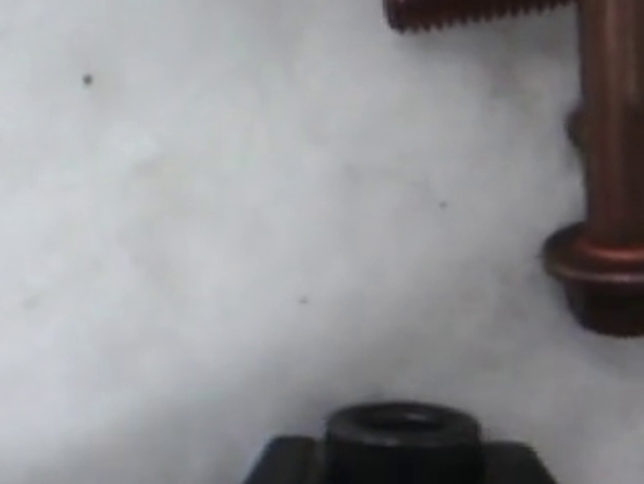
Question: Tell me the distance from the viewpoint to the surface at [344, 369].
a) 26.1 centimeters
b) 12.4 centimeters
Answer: b

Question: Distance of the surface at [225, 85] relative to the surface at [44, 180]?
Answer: 2.3 centimeters.

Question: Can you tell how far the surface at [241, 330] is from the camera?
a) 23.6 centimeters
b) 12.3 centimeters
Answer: b

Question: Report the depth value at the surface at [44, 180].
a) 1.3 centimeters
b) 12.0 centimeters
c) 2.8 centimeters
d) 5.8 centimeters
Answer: b

